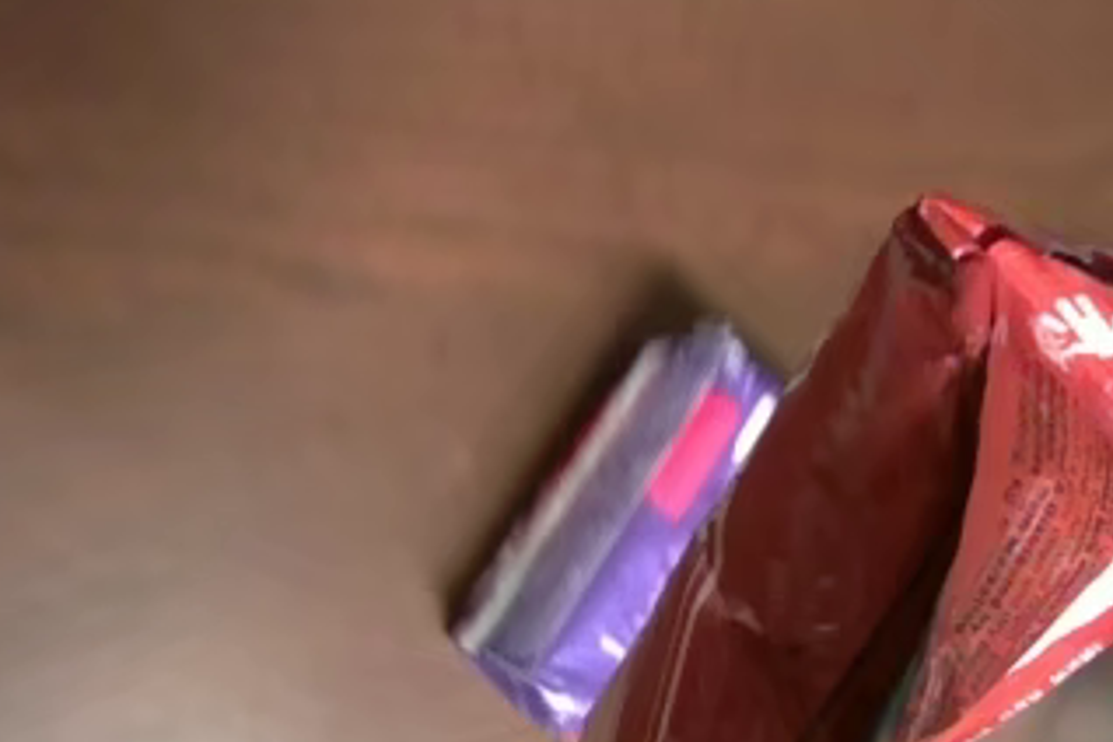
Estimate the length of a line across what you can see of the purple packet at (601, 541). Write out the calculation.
Real span ≈ 12.1 cm
Opposite edges: (504, 692), (734, 337)
Span in pixels = √((734 - 504)² + (692 - 337)²) = 423 px
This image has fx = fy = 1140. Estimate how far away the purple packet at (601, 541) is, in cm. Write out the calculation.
Distance = focal length × real span / span in pixels = 1140 × 12.1 / 423 = 32.6 cm
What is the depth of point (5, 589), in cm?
29.0
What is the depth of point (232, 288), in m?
0.312
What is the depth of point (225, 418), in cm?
31.4
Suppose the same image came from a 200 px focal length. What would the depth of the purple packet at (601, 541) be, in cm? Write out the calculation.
Distance = focal length × real span / span in pixels = 200 × 12.1 / 423 = 5.7 cm
